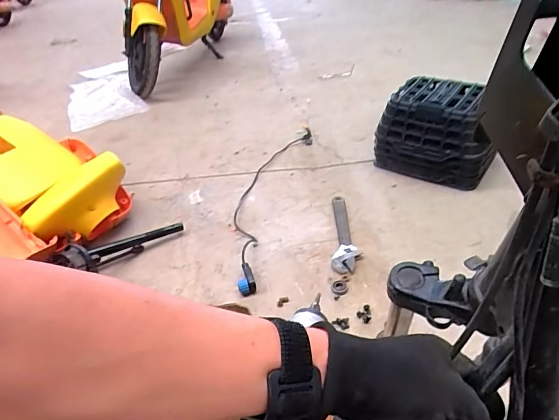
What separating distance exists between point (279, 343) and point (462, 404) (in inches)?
4.96

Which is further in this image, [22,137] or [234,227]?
[22,137]

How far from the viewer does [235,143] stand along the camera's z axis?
4.682ft

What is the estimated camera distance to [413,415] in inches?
10.22

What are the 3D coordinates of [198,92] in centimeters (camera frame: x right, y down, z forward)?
(-41.8, -60.4, 202.9)

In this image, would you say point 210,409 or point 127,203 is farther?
point 127,203

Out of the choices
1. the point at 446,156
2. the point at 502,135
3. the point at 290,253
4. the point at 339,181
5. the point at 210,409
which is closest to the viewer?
the point at 210,409

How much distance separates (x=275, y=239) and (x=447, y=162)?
524 millimetres

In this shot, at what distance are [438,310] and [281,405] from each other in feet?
0.668

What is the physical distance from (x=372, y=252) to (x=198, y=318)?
767 millimetres

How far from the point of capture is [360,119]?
152.3 centimetres

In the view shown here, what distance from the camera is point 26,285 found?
18.8 centimetres

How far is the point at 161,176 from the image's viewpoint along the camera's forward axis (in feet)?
4.393

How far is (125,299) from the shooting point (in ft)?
0.674

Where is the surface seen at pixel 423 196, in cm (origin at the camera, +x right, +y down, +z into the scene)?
(39.9, -3.8, 109.6)

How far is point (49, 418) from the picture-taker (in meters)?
0.186

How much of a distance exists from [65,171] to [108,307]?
1.045m

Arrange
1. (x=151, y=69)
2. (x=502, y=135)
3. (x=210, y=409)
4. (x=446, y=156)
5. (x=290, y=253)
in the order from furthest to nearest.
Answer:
1. (x=151, y=69)
2. (x=446, y=156)
3. (x=290, y=253)
4. (x=502, y=135)
5. (x=210, y=409)

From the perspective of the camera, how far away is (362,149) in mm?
1347

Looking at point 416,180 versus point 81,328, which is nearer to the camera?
point 81,328

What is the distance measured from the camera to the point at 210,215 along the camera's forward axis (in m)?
1.117

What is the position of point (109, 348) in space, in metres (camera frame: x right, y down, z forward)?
(-0.083, 0.067, 0.193)

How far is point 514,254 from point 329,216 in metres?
0.810
